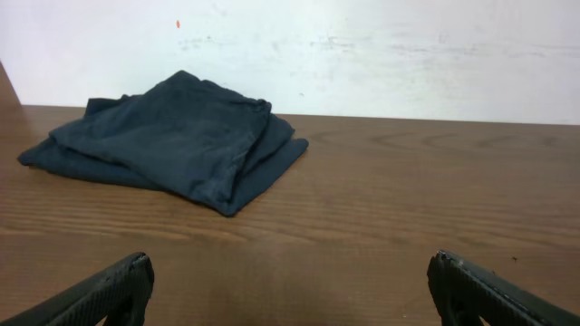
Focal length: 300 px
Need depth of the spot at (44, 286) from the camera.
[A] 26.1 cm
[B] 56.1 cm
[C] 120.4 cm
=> [A]
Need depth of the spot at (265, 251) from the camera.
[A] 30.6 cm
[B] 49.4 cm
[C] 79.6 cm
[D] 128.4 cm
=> [A]
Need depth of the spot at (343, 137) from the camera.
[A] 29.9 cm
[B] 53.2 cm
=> [B]
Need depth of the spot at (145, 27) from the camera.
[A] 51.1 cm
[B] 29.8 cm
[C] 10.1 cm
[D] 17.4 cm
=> [A]
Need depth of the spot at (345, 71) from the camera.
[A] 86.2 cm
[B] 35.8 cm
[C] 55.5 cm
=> [C]
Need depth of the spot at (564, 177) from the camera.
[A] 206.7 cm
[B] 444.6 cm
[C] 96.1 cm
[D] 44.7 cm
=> [D]
